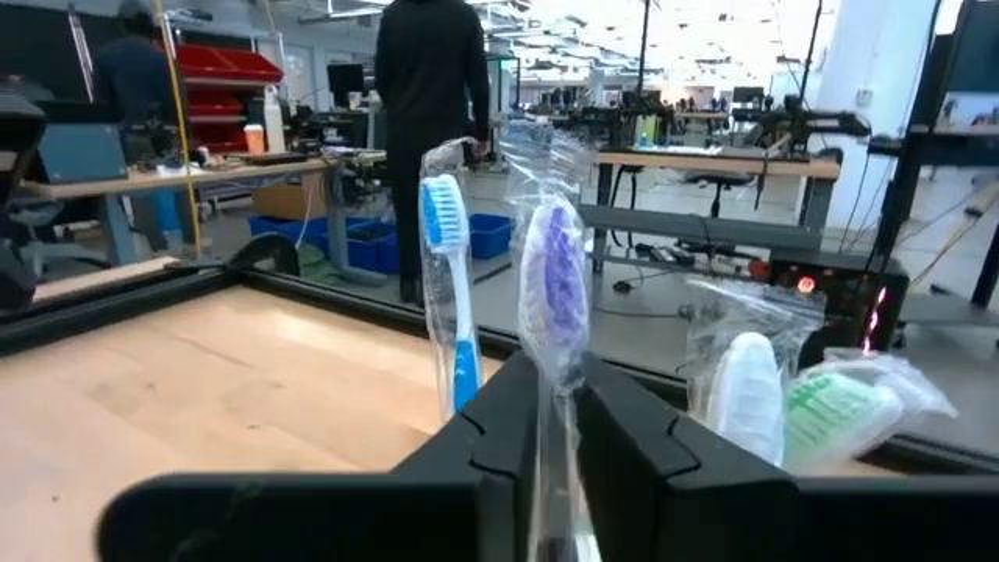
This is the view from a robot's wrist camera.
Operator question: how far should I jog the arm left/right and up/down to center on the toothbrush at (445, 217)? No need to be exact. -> left 0.03 m, then up 0.01 m
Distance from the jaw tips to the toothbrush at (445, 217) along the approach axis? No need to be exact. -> 0.09 m
